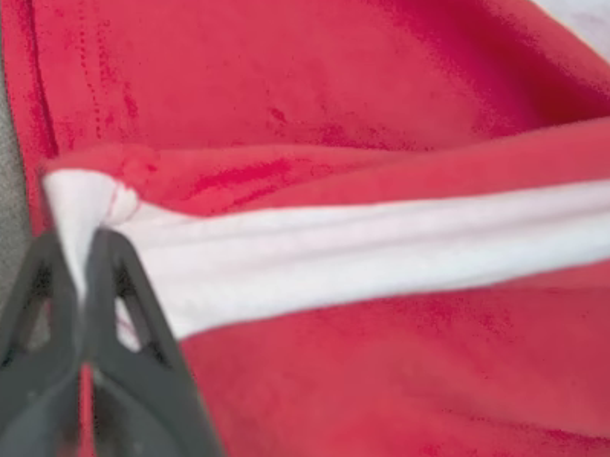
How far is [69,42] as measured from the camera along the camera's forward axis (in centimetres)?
20.1

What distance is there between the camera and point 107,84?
20.3 cm

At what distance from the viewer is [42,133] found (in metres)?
0.20

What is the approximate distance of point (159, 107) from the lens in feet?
0.68

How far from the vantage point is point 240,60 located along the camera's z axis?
22.4 centimetres

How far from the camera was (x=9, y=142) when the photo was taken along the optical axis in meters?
0.20
